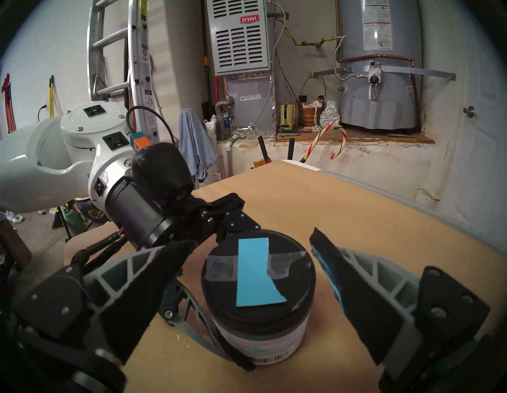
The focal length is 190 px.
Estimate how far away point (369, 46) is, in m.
1.052
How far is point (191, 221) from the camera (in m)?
0.168
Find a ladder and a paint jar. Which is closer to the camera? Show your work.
Ladder: at (138, 81), depth ≈ 92.3 cm
Paint jar: at (266, 332), depth ≈ 8.9 cm
Comparison: 8.9 < 92.3
Closer to the camera: paint jar
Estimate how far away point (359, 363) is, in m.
0.119
